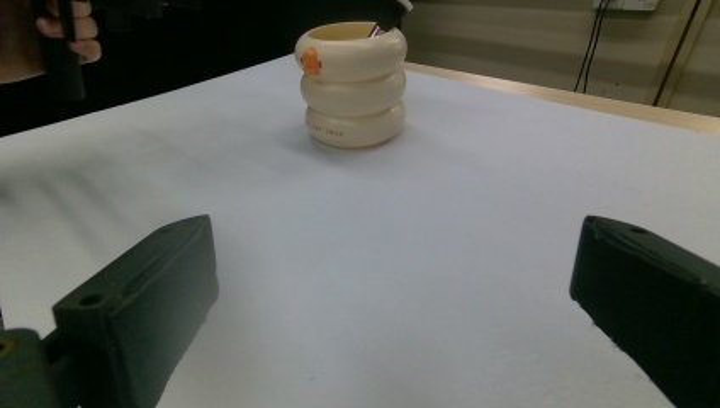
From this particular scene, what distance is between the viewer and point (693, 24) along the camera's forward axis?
1.091 metres

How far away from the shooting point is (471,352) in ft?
0.591

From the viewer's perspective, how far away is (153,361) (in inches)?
2.47

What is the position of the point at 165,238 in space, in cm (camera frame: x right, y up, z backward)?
(-3.9, -0.7, -7.4)

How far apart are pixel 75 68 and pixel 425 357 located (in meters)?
0.342

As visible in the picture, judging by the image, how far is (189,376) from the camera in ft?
0.593

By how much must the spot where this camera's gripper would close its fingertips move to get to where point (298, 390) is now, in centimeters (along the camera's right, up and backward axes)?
(-3.8, -8.1, -5.9)

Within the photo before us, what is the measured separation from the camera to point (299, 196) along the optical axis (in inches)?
11.86

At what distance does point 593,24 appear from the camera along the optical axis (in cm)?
123.1

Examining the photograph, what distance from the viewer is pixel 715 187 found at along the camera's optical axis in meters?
0.270

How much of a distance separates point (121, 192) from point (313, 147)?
0.177 metres

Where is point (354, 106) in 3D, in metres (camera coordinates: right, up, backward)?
(-0.005, 0.086, -0.327)

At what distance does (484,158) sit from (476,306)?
16.6 centimetres

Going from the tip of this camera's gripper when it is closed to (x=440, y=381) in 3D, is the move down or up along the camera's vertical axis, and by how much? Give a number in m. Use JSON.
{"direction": "down", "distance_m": 0.076}

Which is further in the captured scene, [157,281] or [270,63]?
[270,63]

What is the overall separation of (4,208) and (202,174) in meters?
0.167

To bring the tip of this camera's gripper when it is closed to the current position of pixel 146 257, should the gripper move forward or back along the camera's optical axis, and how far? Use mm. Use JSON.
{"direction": "back", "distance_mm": 46}

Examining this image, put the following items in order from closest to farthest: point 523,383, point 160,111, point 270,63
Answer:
point 523,383 → point 160,111 → point 270,63

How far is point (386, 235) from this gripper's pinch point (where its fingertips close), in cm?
14.4

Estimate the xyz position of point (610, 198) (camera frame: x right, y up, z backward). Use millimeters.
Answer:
(184, 4, -270)

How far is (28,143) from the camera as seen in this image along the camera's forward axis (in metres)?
0.433

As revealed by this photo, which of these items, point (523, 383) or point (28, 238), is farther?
point (28, 238)

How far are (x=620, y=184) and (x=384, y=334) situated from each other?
22.5cm

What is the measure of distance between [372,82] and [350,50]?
0.034m

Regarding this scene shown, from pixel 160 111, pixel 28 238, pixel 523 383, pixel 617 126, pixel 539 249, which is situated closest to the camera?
pixel 523 383

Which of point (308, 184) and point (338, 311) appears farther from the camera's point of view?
point (308, 184)

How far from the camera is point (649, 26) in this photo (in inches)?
45.29
